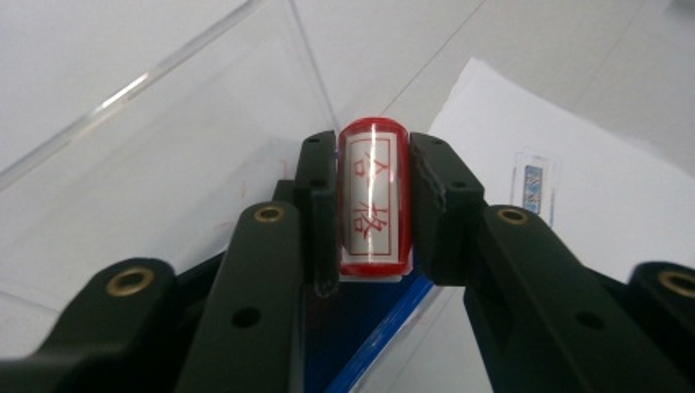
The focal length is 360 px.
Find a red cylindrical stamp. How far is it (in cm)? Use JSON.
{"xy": [372, 197], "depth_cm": 10.5}
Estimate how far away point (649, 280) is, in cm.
6.2
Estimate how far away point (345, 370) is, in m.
0.153
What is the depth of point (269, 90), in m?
0.221
